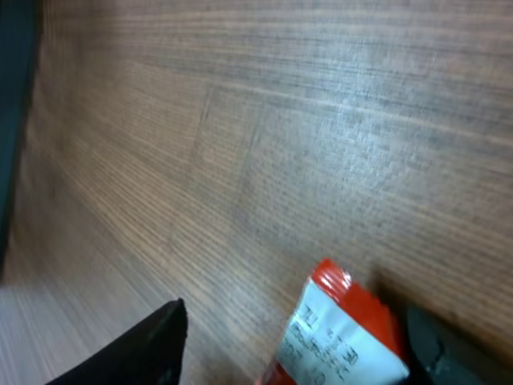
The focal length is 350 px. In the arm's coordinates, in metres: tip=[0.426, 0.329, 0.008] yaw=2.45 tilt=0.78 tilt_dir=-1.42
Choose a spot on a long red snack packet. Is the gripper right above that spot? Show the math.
Long red snack packet: at (340, 345)
Where the gripper would land: (292, 318)
Error right in the image ≈ 0.015 m
Error up in the image ≈ -0.004 m
Image right, in the arm's axes = (cos(yaw), sin(yaw)) = (cos(2.45), sin(2.45)) = (-0.770, 0.638)
Image up, in the arm's axes = (-sin(yaw), cos(yaw)) = (-0.638, -0.770)
Move = error right * image right + error up * image up = 0.015 * (-0.770, 0.638) + (-0.004) * (-0.638, -0.770) = (-0.009, 0.013) m
Goal = tip + move = (0.426, 0.329) + (-0.009, 0.013) = (0.417, 0.342) m
Length of the move = sqrt((-0.009)^2 + 0.013^2) = 0.016 m
Lined up (within 0.02 m)? 0.016 < 0.02, so yes
